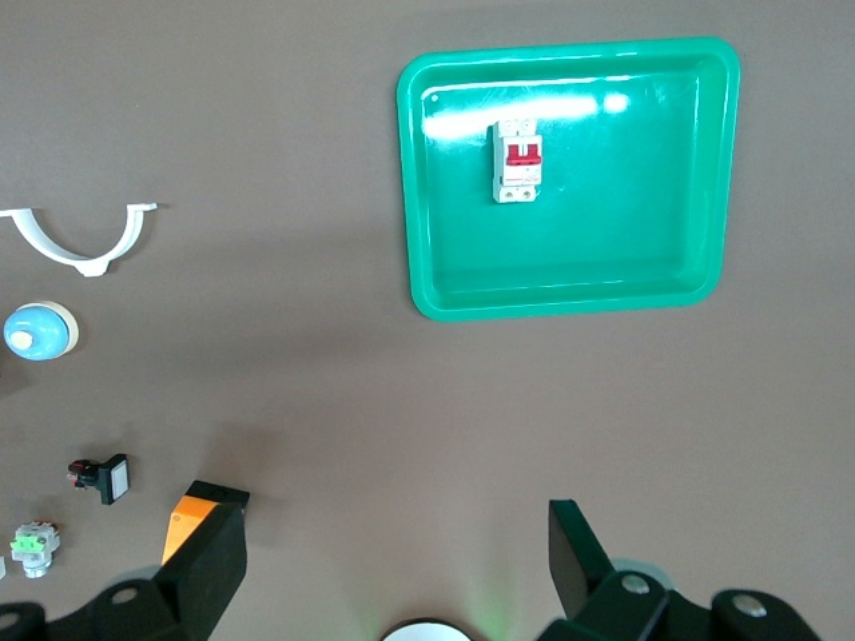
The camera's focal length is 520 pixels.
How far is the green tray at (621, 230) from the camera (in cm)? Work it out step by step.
Real size ≈ 33.4 cm
Edges: (404, 189), (729, 169)
Apparent size = sqrt((729 - 404)^2 + (189 - 169)^2) = 326 px
Distance from the camera = focal length * real size / apparent size = 520 * 33.4 / 326 = 53.3 cm
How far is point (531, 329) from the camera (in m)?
0.591
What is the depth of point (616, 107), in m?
0.526
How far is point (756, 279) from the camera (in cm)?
58.3
